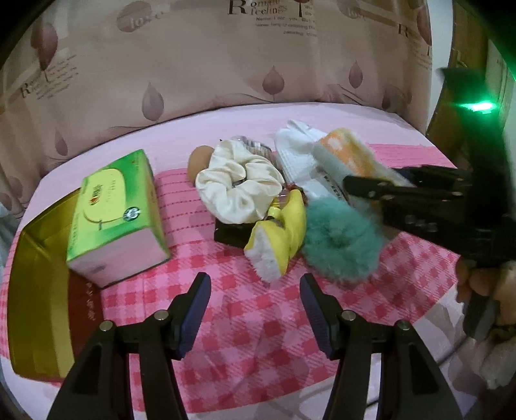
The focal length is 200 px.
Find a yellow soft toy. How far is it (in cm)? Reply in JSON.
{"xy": [274, 241], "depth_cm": 14.1}
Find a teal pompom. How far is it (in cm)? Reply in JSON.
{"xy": [342, 245], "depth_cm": 13.6}
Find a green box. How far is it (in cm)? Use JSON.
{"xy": [117, 238], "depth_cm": 13.0}
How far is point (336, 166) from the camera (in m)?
0.169
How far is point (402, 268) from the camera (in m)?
0.170
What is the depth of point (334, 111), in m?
0.411
